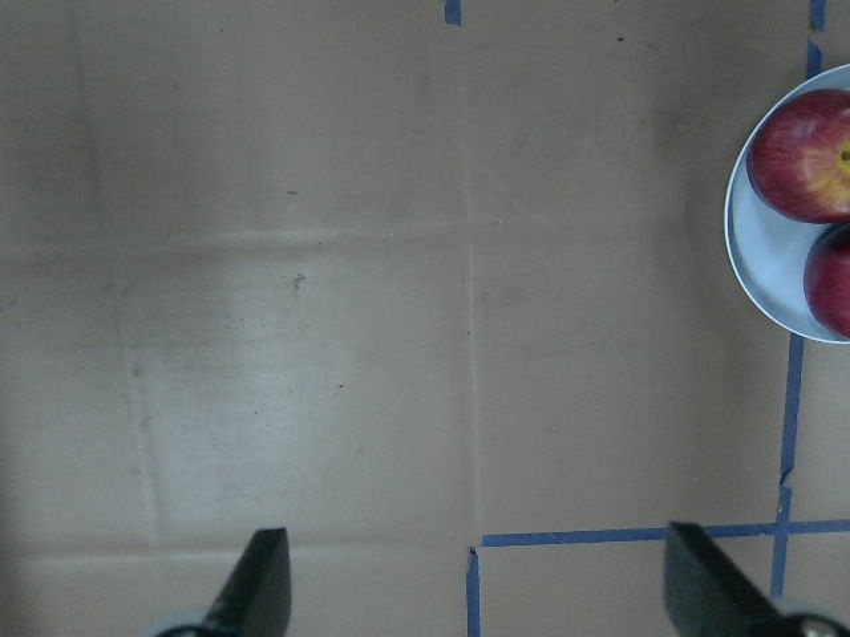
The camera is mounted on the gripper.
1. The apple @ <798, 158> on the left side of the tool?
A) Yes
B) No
B
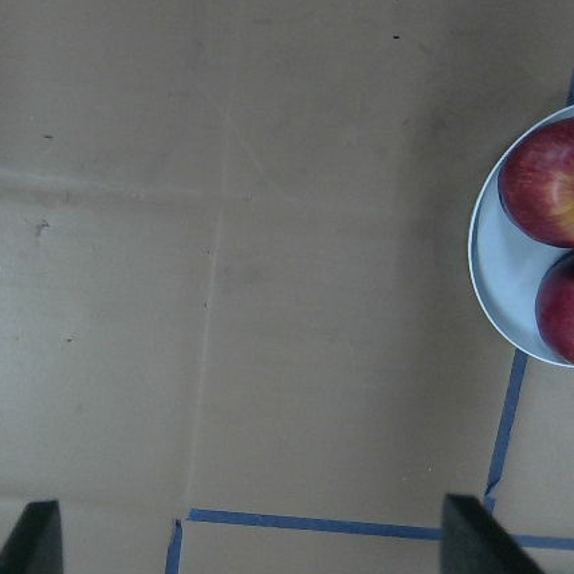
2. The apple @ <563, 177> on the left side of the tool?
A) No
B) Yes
A
